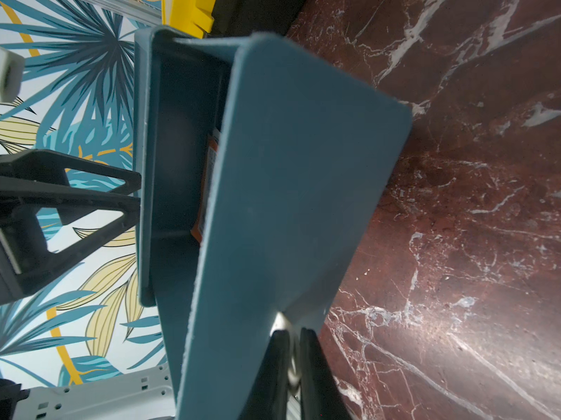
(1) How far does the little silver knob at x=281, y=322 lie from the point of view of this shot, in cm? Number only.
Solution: 9.9
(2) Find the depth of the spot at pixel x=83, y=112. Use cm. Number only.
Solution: 58.7
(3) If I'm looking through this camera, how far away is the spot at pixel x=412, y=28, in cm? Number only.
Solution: 22.9
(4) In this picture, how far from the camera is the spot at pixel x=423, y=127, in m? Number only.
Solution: 0.222
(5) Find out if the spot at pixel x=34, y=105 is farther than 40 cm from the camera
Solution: Yes
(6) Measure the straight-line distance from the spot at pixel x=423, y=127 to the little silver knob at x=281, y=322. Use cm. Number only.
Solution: 22.0
